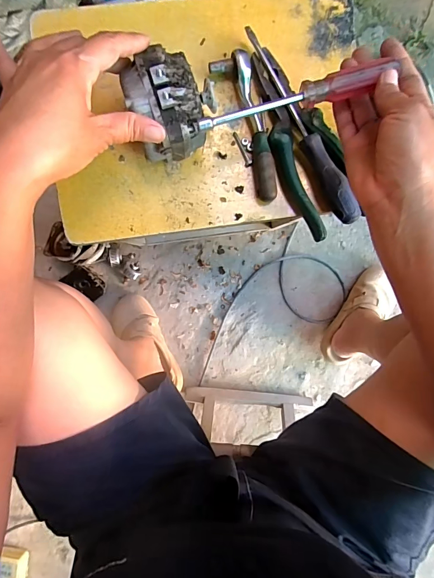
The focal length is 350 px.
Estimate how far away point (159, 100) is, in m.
0.287
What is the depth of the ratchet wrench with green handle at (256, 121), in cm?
36.7
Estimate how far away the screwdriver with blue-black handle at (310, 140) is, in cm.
36.1
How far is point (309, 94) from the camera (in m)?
0.300
